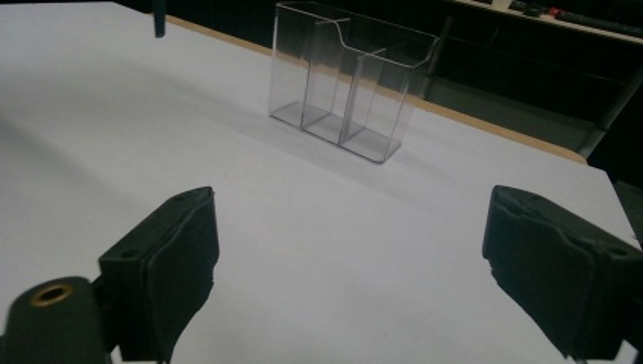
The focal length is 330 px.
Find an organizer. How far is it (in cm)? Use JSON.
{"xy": [351, 59], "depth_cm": 25.5}
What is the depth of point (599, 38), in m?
1.04
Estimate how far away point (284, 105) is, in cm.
31.3
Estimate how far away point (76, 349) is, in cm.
4.6
